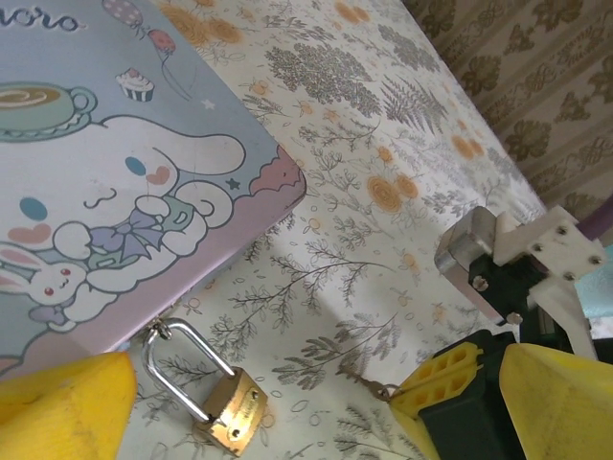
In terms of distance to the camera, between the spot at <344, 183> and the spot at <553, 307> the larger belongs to the spot at <344, 183>.
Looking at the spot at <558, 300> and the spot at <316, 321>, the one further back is the spot at <316, 321>.
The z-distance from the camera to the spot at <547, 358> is 8 centimeters.
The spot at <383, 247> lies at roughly 30 centimeters from the camera.
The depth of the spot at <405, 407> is 20 centimeters.
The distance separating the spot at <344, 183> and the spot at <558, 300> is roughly 20 centimeters.
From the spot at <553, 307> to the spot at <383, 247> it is 16 centimeters.
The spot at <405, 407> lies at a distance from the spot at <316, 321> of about 7 centimeters.
